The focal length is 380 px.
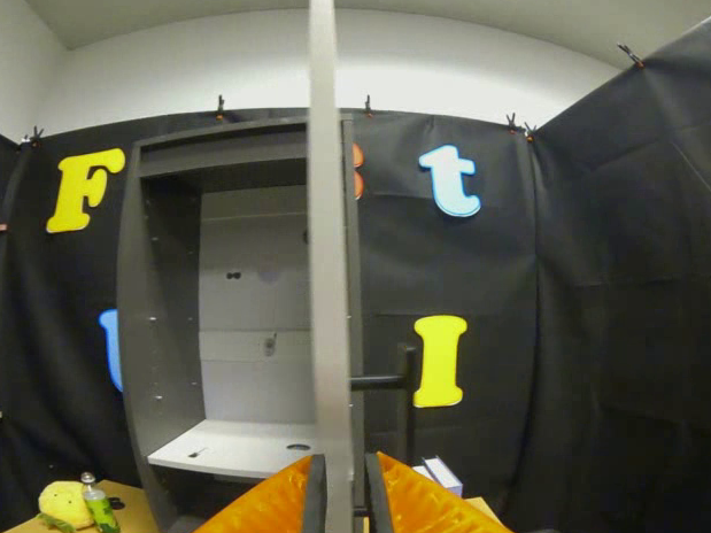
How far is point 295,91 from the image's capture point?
1.140 meters

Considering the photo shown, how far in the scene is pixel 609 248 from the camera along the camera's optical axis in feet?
2.750

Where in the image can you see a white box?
(445, 471)

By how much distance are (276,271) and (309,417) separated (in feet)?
1.224

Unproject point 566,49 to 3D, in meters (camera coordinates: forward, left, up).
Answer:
(1.390, -1.088, 1.311)

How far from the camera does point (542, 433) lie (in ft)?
3.112

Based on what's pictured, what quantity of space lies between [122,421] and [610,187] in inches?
59.78

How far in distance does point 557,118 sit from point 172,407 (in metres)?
1.400

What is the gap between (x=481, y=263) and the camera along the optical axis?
1.094 meters

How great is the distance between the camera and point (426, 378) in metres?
1.014

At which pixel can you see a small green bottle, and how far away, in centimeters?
(100,509), 47.8 centimeters

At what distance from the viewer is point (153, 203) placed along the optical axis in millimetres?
601

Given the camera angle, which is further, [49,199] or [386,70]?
[386,70]

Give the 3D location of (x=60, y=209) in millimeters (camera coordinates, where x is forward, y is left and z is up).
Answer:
(891, 905, 228)

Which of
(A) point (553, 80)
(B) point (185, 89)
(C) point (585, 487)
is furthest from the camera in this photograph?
(A) point (553, 80)

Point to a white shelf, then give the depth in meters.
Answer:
(230,448), 0.547 meters

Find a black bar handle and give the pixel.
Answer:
(391, 381)

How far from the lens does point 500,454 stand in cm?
99.3

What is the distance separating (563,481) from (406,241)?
96.1cm

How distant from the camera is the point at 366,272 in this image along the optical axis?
1045 mm

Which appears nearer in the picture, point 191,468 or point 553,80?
point 191,468

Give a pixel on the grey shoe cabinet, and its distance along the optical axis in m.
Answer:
[161, 327], 0.605 m
